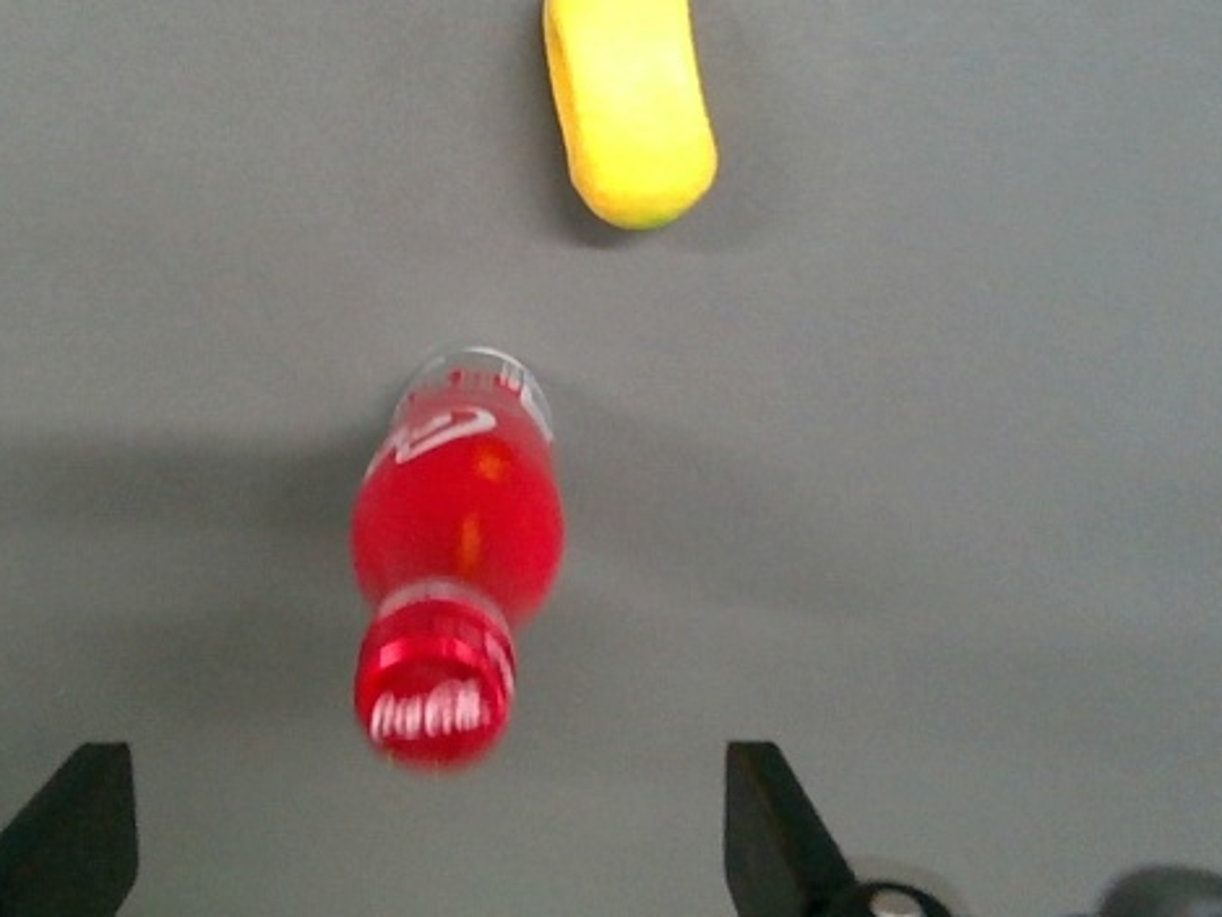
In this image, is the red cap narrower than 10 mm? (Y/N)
N
